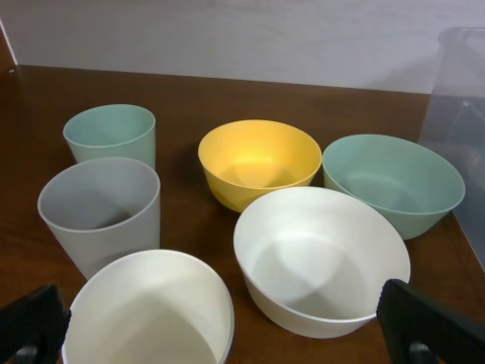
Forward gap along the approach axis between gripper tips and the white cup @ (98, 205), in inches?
about 6.1 in
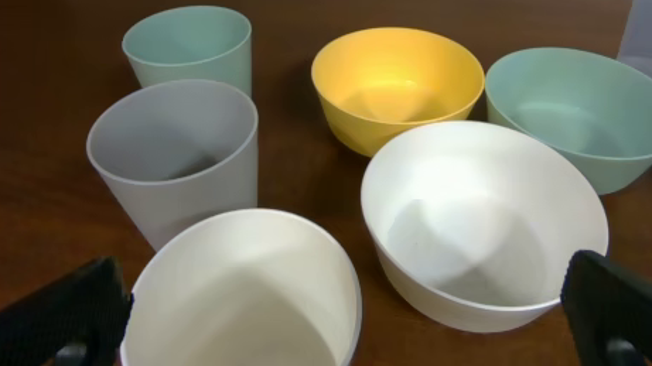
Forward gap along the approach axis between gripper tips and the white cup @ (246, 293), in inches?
about 2.7 in
